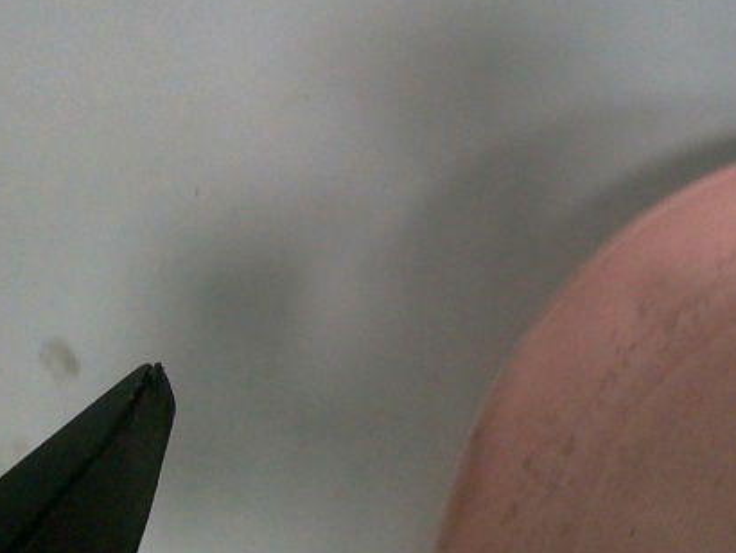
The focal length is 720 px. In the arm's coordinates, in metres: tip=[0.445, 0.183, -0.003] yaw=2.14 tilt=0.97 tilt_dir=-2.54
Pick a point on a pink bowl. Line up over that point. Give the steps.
Pink bowl: pixel (609, 514)
Going straight down, the gripper lands at: (429, 448)
Error right in the picture ~ 0.038 m
Error up in the picture ~ -0.015 m
Picture right, in the arm's axes = (cos(yaw), sin(yaw)) = (cos(2.14), sin(2.14)) = (-0.539, 0.842)
Picture up, in the arm's axes = (-sin(yaw), cos(yaw)) = (-0.842, -0.539)
Move = error right * picture right + error up * picture up = 0.038 * (-0.539, 0.842) + (-0.015) * (-0.842, -0.539) = (-0.008, 0.040) m
New position = tip + move = (0.445, 0.183) + (-0.008, 0.040) = (0.437, 0.223) m
Distance to move = sqrt((-0.008)**2 + 0.040**2) = 0.041 m
Lined up before the move (within 0.02 m)? 0.041 >= 0.02, so no
